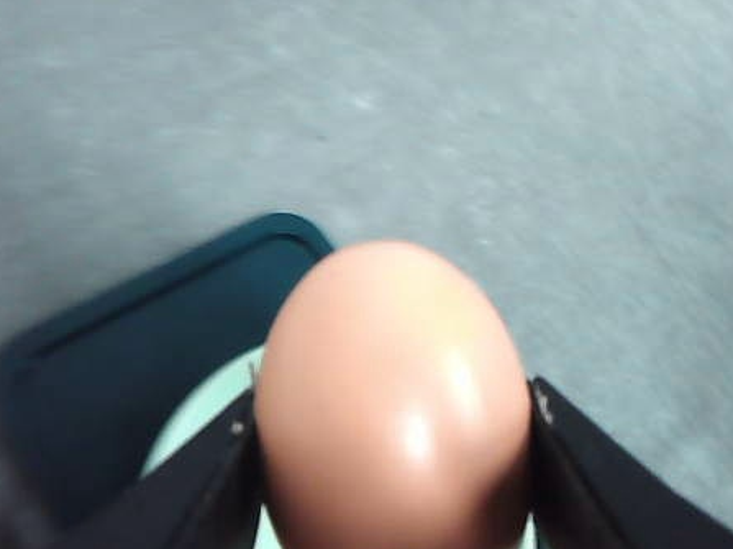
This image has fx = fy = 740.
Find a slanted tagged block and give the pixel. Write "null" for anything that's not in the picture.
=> null
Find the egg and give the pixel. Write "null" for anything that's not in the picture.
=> x=394, y=426
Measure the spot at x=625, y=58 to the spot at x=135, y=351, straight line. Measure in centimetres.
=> 38.2 cm
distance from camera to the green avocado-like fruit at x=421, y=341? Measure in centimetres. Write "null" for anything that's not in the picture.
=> null
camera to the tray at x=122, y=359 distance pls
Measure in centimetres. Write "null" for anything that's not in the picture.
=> 34.2 cm
